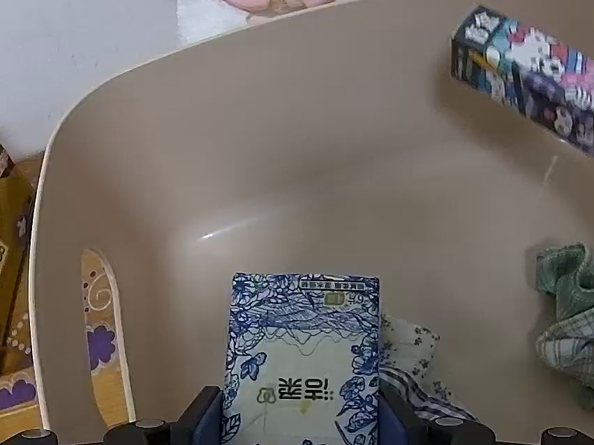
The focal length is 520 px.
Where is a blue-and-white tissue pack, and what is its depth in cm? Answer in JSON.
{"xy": [303, 335], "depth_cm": 13.4}
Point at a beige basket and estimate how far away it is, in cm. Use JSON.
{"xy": [315, 140], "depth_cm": 26.2}
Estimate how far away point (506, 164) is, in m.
0.283
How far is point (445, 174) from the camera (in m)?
0.282
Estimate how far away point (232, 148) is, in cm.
25.1
